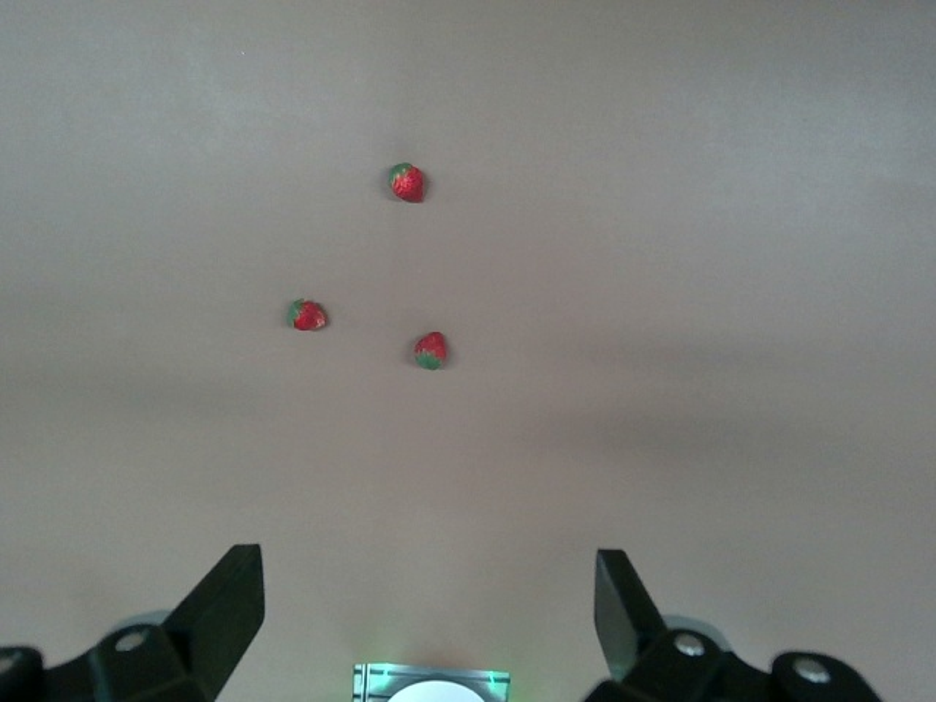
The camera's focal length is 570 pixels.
| gripper advance to level with the strawberry located at (404, 174) | 386 mm |
| the strawberry located at (404, 174) left or right of hand | Left |
| wrist frame vert delta from the tool axis to the strawberry located at (404, 174) | Up 182 mm |
